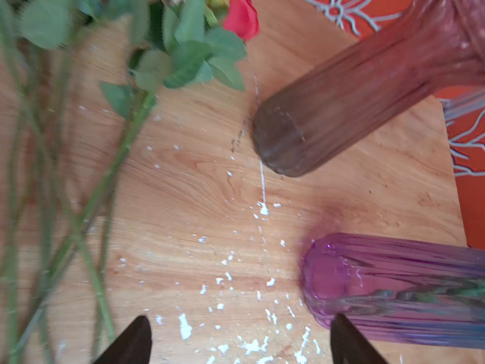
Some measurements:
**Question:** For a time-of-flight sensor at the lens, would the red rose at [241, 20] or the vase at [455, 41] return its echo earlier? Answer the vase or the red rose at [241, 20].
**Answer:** The vase

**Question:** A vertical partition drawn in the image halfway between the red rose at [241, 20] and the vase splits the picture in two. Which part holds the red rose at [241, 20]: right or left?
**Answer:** Left

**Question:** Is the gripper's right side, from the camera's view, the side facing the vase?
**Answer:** Yes

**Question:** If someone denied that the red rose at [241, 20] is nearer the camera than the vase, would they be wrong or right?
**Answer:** Right

